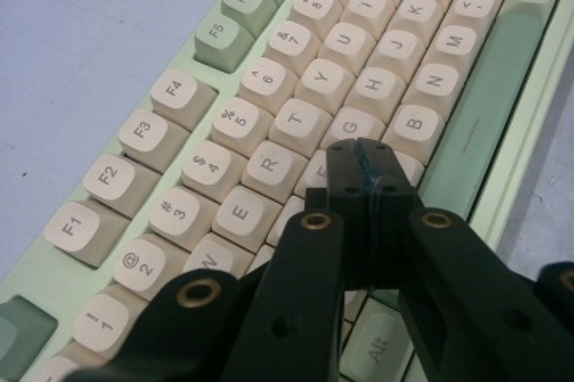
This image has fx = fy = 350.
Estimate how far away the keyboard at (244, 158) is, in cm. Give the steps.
Physical span ~ 18.6 cm
Edge pixels: (53, 217), (565, 60)
Span in pixels = sqrt((565 - 53)**2 + (217 - 60)**2) = 536 px
Distance = focal length * physical span / span in pixels = 350 * 18.6 / 536 = 12.1 cm
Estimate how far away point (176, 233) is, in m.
0.108
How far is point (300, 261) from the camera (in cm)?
6.6
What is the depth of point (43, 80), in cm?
19.1
